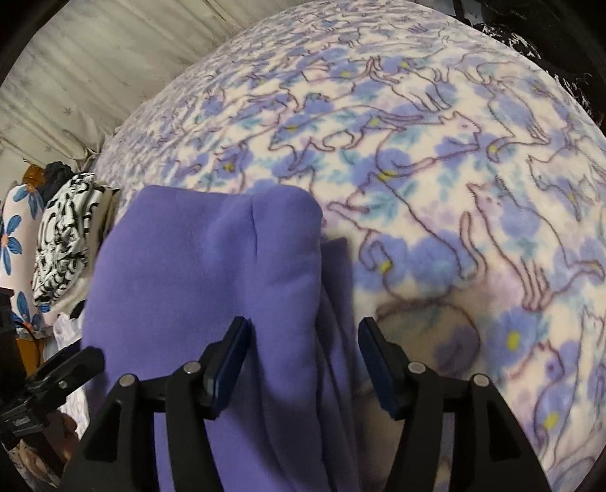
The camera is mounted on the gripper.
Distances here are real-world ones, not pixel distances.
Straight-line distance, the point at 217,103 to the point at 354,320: 0.433 m.
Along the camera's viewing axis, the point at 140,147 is 0.468 m out.
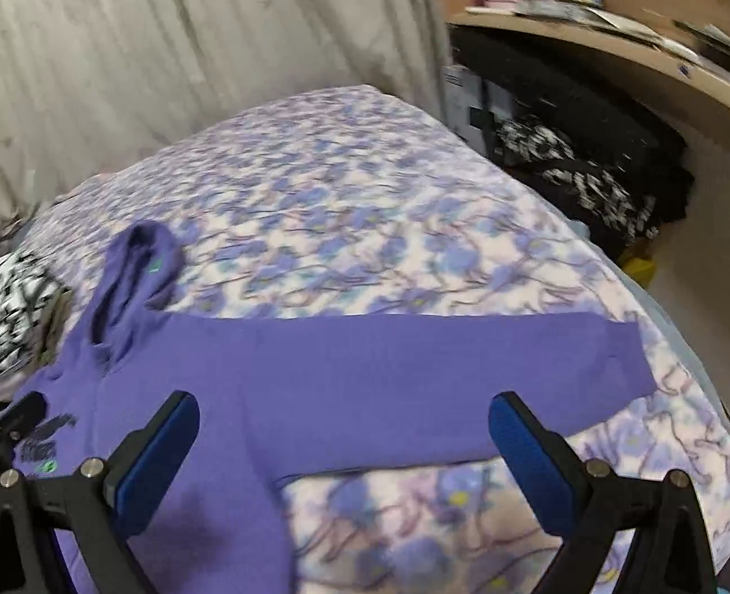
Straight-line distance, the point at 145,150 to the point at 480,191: 1.308 m.
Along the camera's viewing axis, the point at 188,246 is 0.548 m out.
